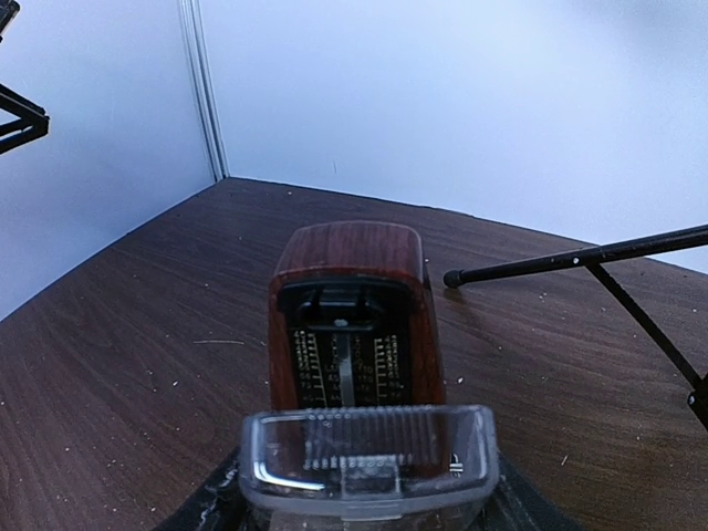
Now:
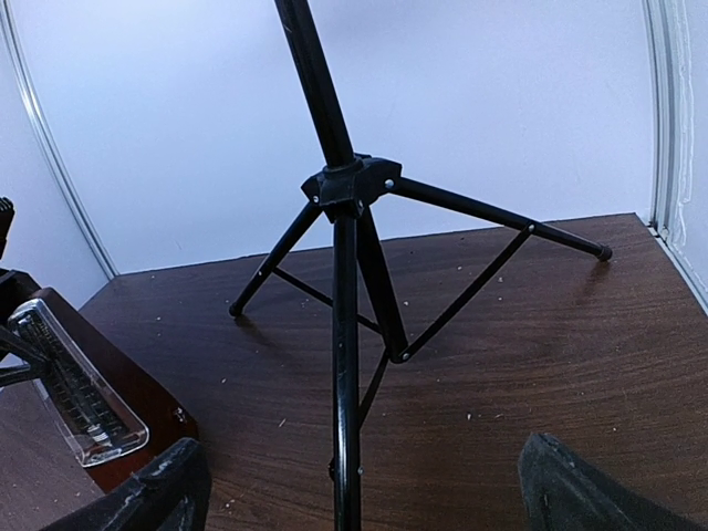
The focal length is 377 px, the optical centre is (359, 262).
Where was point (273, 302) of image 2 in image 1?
[499, 283]
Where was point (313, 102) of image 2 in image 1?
out of view
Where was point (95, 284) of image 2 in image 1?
[199, 181]
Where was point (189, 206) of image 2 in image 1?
[376, 125]
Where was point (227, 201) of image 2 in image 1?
[434, 137]
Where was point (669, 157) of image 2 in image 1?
out of view
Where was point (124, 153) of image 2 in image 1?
[303, 36]
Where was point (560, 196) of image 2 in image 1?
out of view
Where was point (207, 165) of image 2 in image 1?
[426, 86]
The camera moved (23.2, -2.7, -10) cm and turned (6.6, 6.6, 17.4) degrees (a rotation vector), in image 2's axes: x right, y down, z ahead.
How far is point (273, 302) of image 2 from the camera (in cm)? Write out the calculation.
Match in image 1: (499, 283)
Lens distortion: too large to triangulate
Depth: about 50.6 cm
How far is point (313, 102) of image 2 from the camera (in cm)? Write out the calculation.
Match in image 1: out of view, so can't triangulate
Depth: about 20.9 cm
